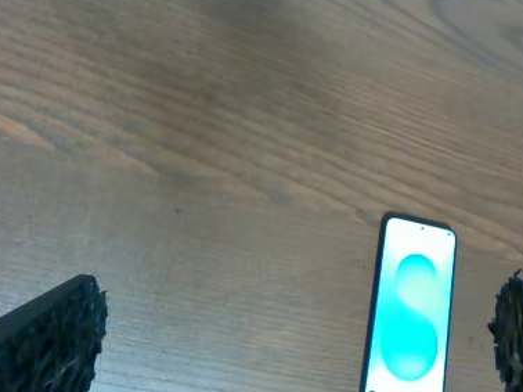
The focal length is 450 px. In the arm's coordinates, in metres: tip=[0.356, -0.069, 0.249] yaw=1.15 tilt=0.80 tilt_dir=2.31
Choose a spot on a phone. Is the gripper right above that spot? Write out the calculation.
Phone: pixel (408, 316)
Where the gripper would land: (167, 274)
Offset right in the image ≈ 0.199 m
Offset up in the image ≈ -0.034 m
Image right, in the arm's axes = (cos(yaw), sin(yaw)) = (cos(1.15), sin(1.15)) = (0.408, 0.913)
Image up, in the arm's axes = (-sin(yaw), cos(yaw)) = (-0.913, 0.408)
Move = offset right * image right + offset up * image up = 0.199 * (0.408, 0.913) + (-0.034) * (-0.913, 0.408) = (0.112, 0.168) m
Goal = tip + move = (0.356, -0.069) + (0.112, 0.168) = (0.468, 0.099) m
Length of the move = sqrt(0.112^2 + 0.168^2) = 0.202 m
Lined up (within 0.02 m)? 0.202 >= 0.02, so no
